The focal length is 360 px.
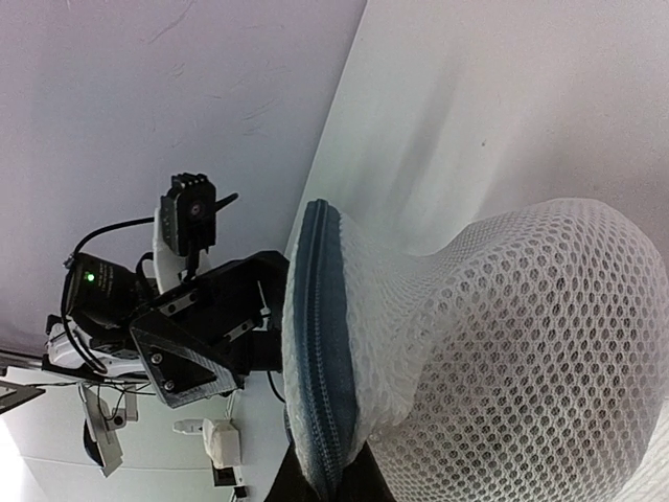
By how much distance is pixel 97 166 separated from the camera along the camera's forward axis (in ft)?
1.574

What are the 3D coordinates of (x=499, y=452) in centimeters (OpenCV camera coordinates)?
(6.4, 7.5, 10.9)

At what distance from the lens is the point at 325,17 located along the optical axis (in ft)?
1.603

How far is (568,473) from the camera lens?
10.2cm

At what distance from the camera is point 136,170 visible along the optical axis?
50.9cm

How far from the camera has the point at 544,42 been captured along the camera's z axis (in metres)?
0.208

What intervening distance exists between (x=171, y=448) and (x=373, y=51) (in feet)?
5.559

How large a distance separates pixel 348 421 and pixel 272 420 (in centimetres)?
60.9

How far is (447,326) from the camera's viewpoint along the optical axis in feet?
0.384

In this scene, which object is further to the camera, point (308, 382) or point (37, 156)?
point (37, 156)

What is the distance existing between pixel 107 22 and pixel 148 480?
1926mm

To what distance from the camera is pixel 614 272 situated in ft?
0.381

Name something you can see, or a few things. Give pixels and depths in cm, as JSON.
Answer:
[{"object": "dark zipper", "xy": [315, 366], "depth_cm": 6.9}]

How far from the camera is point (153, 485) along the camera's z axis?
4.777 feet

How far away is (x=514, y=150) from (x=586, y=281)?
153mm

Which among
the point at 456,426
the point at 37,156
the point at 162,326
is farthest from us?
the point at 37,156

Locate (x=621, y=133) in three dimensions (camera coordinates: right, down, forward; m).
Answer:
(0.178, -0.072, 0.159)

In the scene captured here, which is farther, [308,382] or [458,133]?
[458,133]
